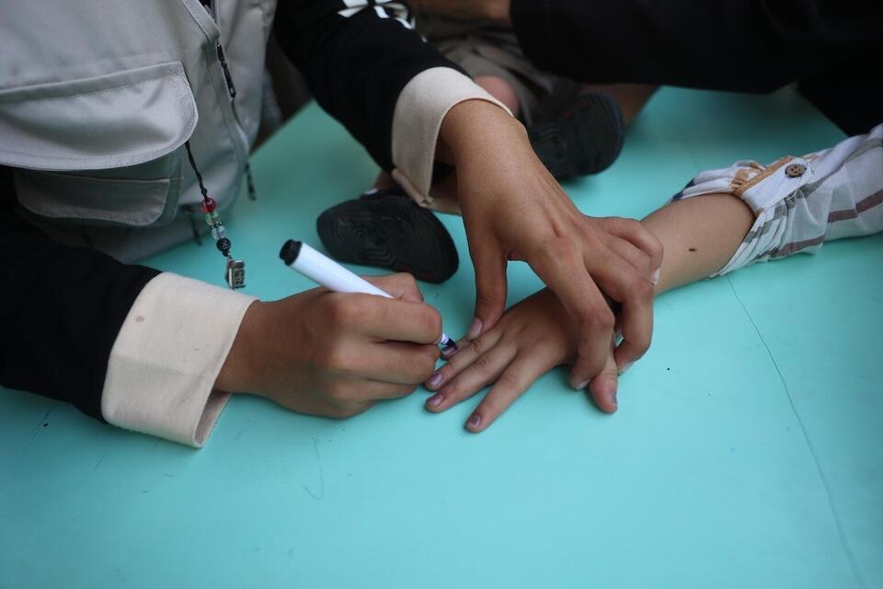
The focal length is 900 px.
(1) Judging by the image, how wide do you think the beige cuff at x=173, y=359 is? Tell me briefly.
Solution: The beige cuff at x=173, y=359: about 64 millimetres.
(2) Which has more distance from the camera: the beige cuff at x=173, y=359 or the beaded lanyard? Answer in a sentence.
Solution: The beaded lanyard is deeper.
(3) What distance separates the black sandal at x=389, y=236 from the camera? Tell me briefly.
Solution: Close to 564 millimetres.
